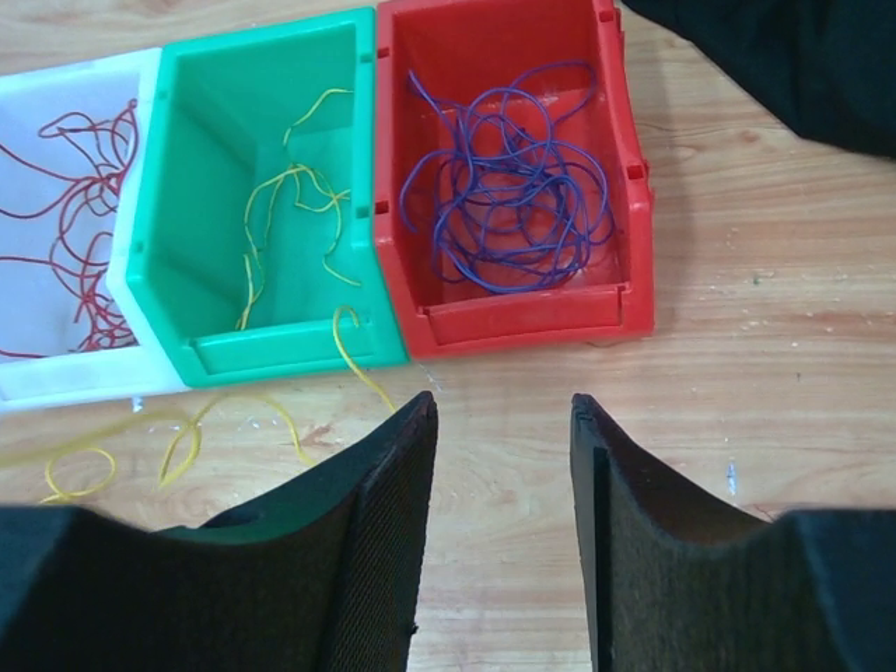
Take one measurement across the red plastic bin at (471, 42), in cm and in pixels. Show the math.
True size ≈ 12.2 cm
Edges: (375, 179), (647, 179)
Size in pixels = 647 - 375 = 272 px
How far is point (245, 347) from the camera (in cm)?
30.0
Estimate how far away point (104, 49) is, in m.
0.446
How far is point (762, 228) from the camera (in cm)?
32.4
